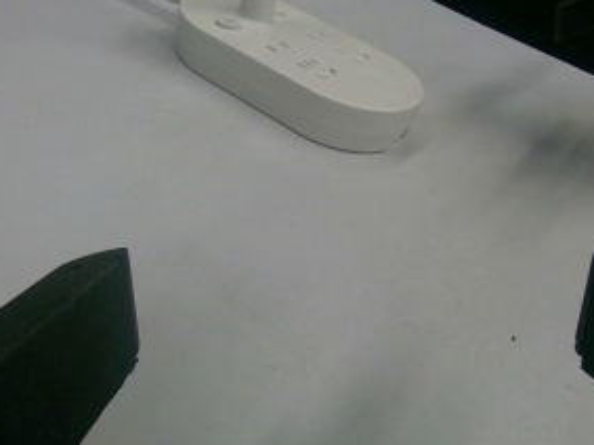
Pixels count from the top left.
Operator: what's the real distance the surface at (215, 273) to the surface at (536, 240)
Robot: around 18.4 centimeters
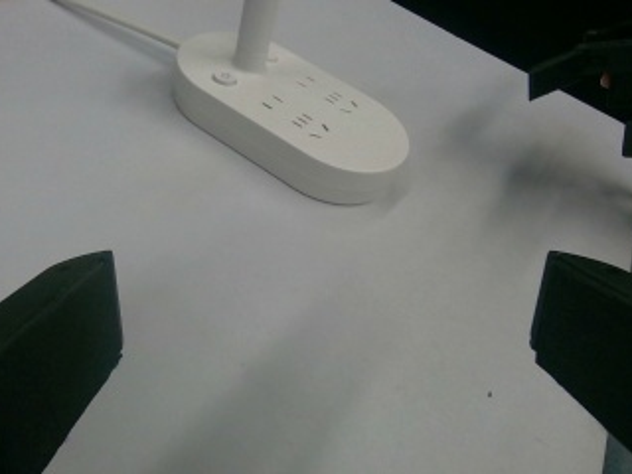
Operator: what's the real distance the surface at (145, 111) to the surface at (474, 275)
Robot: around 24.6 centimeters
